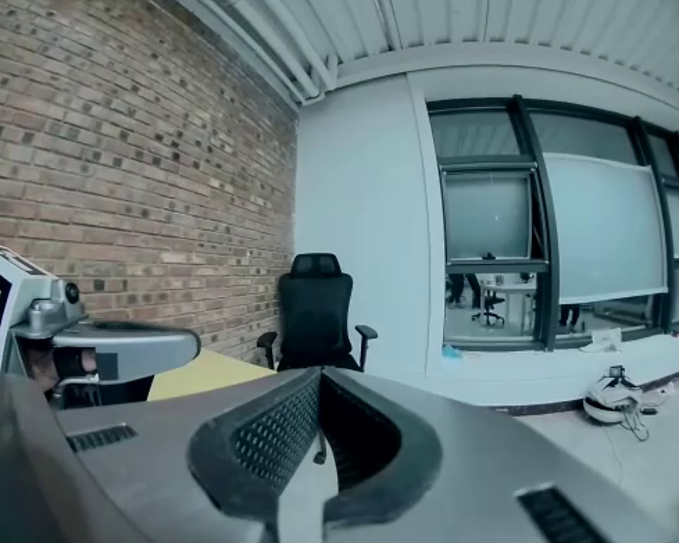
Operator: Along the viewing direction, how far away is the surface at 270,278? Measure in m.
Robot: I'd estimate 1.416 m.
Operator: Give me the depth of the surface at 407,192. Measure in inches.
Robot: 54.7 in from the camera.
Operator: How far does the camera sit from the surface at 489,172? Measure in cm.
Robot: It's 146.5 cm away.
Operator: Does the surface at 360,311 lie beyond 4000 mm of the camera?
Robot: no
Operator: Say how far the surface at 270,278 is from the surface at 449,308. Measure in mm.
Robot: Around 1460 mm.
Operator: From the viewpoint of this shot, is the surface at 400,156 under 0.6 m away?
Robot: no
